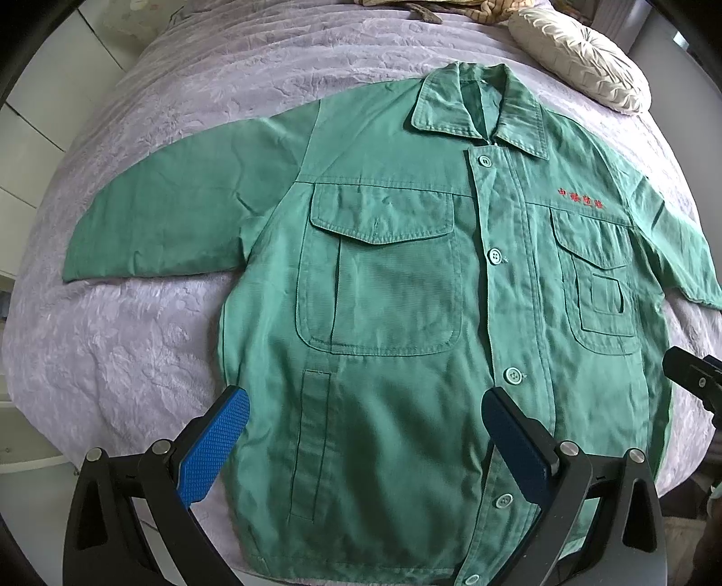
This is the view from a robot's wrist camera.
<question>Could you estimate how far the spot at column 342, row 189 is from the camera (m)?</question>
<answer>0.260 m.</answer>
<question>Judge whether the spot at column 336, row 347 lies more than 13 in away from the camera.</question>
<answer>No.</answer>
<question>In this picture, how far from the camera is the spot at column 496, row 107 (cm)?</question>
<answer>26.8 cm.</answer>
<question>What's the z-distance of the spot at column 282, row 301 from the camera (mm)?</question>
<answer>238 mm.</answer>
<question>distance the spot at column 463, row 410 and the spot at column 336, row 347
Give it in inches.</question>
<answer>4.5 in.</answer>
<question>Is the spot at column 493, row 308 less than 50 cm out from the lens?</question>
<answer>Yes.</answer>
